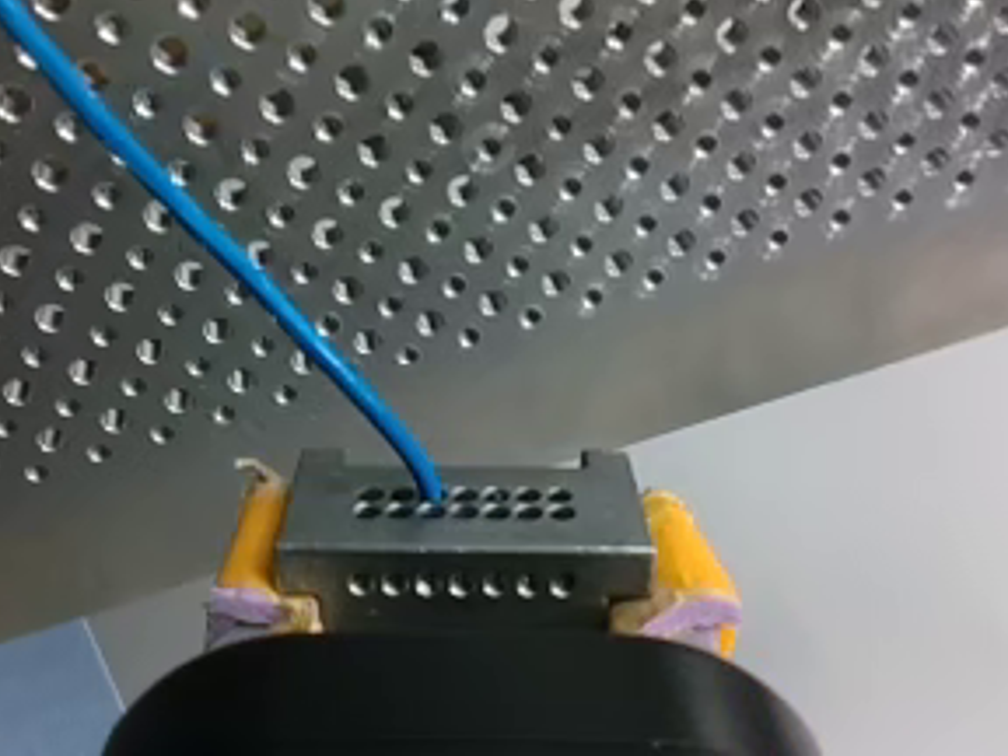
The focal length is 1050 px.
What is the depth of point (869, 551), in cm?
77.8
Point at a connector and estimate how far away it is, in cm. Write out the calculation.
Pixel: (467, 537)
Edges: (278, 540), (649, 540)
Apparent size = 649 − 278 = 371 px
Actual size ≈ 4.0 cm
Depth = focal length × actual size ÷ apparent size = 1050 × 4.0 ÷ 371 = 11.3 cm
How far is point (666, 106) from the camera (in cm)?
29.2
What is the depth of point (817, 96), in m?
0.299
